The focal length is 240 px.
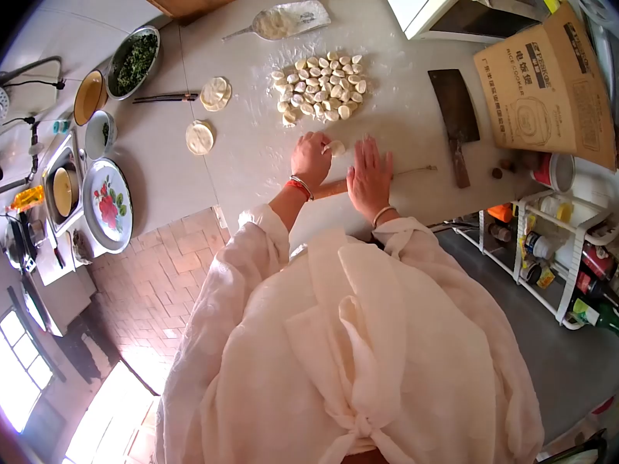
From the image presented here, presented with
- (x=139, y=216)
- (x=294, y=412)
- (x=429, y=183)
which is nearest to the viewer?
(x=294, y=412)

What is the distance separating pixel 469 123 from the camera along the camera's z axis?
0.439m

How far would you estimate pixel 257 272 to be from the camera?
1.098 feet

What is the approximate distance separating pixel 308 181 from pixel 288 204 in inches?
2.40

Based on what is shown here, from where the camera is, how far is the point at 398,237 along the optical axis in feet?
1.324

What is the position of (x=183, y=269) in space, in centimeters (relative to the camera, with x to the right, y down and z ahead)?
(-87.7, 25.7, 146.9)

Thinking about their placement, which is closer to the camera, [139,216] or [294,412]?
[294,412]

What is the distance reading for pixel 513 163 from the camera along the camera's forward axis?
44.3 cm

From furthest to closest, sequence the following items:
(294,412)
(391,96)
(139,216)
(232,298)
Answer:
(139,216)
(391,96)
(232,298)
(294,412)

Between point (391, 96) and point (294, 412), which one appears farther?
point (391, 96)

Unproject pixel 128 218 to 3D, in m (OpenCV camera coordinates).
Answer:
(-0.575, -0.043, 0.590)

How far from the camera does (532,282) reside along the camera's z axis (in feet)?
1.624

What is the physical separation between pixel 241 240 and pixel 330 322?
207mm

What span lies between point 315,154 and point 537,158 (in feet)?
1.984

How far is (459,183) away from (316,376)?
1.773 ft

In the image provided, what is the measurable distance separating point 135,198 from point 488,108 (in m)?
0.999

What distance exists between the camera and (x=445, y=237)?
1.191 m

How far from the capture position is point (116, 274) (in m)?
1.612

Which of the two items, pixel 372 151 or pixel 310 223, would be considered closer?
pixel 372 151

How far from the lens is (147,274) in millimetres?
1571

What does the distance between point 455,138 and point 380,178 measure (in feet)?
0.733

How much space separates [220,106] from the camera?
48.5 centimetres

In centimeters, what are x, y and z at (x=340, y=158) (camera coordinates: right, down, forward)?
(6.7, -16.3, 50.5)
